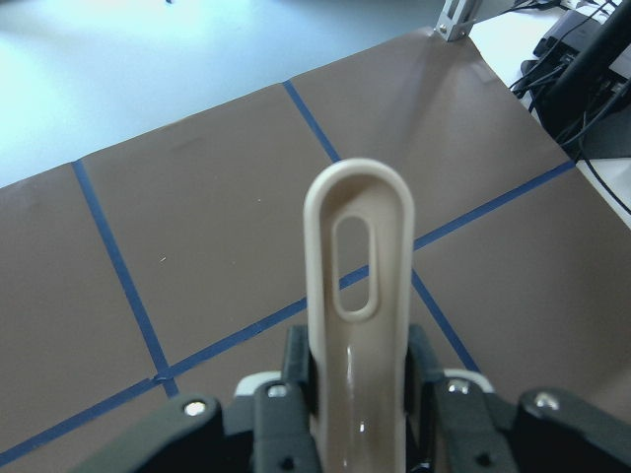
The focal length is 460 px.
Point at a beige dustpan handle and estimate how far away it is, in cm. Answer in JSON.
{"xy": [358, 347], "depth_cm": 15.3}
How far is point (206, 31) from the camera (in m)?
1.596
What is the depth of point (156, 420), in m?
0.099
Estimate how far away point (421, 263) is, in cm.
44.5
